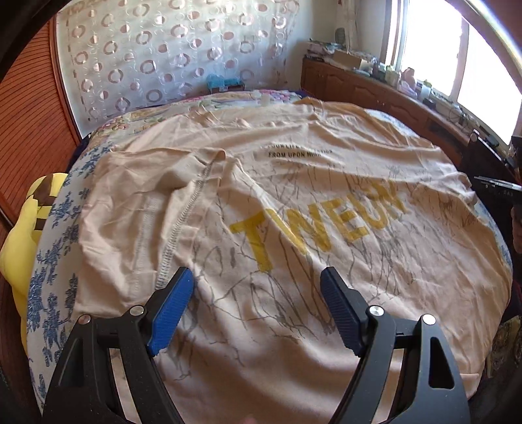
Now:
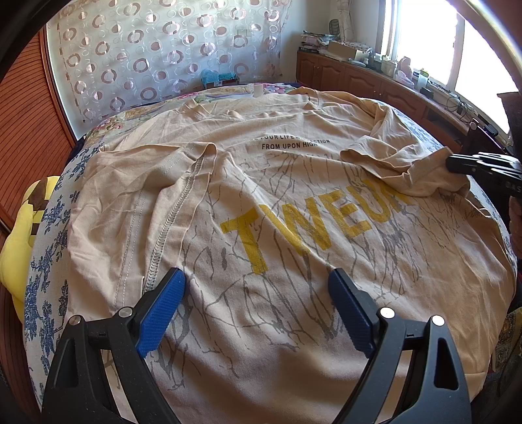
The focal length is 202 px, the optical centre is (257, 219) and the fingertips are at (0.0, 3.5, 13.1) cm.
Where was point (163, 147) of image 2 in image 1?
[175, 151]
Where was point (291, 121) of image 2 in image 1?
[296, 131]
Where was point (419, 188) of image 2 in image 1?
[416, 197]
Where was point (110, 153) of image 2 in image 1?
[121, 153]
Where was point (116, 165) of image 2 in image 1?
[128, 165]
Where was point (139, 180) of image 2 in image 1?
[152, 181]
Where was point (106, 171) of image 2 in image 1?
[118, 171]
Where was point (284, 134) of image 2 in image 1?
[289, 144]
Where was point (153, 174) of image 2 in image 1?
[166, 176]
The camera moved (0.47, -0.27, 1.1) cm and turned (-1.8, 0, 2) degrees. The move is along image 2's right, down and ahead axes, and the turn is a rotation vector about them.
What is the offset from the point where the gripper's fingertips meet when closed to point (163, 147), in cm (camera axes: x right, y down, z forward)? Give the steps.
Same point in image 1: (175, 151)
Lens distortion: too large to triangulate
Depth ≈ 17.7 cm
Right of the camera ≈ -9.3 cm
Down from the camera ≈ -7.2 cm
Offset = (right, down, depth) − fingertips = (-9.3, -7.2, 17.7) − (0.0, 3.5, 13.1) = (-9.3, -10.7, 4.6) cm
Would the fingertips close on that exact spot? no
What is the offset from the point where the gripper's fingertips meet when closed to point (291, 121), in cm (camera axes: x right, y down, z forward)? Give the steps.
Same point in image 1: (296, 131)
Lens distortion: small
Corrected for the turn = (296, 131) rotated by (1.8, 0, -2) degrees = (293, 122)
Shift in x = 293 − 291 = 2 px, too small to triangulate
Depth ≈ 22.6 cm
Right of the camera ≈ 4.2 cm
Down from the camera ≈ -12.2 cm
Offset = (right, down, depth) − fingertips = (4.2, -12.2, 22.6) − (0.0, 3.5, 13.1) = (4.2, -15.7, 9.5) cm
Would the fingertips close on that exact spot? no
